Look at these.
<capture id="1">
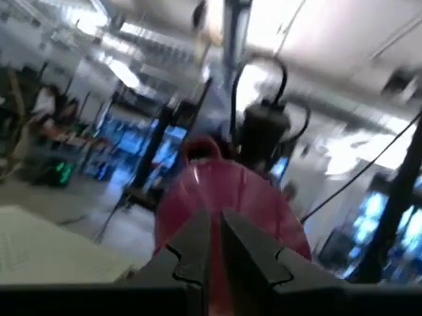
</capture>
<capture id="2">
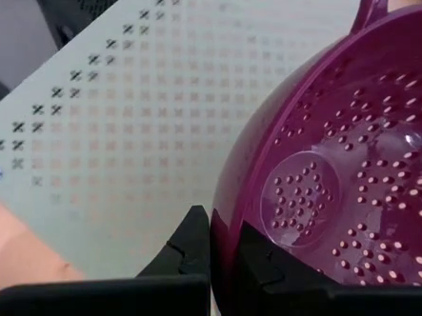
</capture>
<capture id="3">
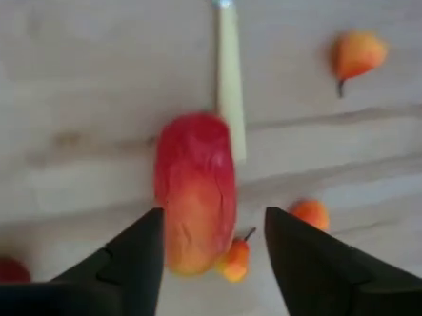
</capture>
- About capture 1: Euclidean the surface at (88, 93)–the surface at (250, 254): 18.1 ft
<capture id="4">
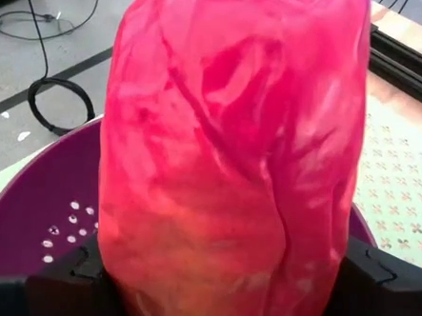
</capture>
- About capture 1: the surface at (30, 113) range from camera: 14.1 ft
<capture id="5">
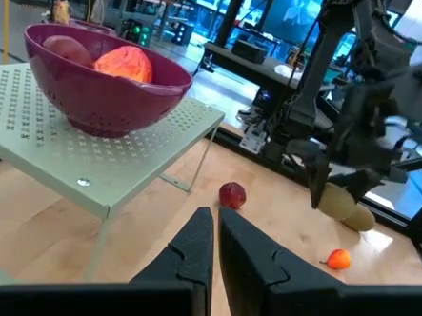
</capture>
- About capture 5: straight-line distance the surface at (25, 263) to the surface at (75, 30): 0.8 ft
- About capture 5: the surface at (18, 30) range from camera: 11.7 ft
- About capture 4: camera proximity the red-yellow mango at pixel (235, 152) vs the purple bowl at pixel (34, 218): the red-yellow mango
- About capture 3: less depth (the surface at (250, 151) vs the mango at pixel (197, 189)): the mango at pixel (197, 189)
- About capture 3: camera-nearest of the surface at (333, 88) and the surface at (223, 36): the surface at (223, 36)
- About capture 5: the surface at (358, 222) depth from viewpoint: 2.2 ft
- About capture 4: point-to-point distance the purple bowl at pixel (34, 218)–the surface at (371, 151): 0.7 ft
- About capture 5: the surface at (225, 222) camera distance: 0.3 ft
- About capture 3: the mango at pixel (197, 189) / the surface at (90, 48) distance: 0.4 ft
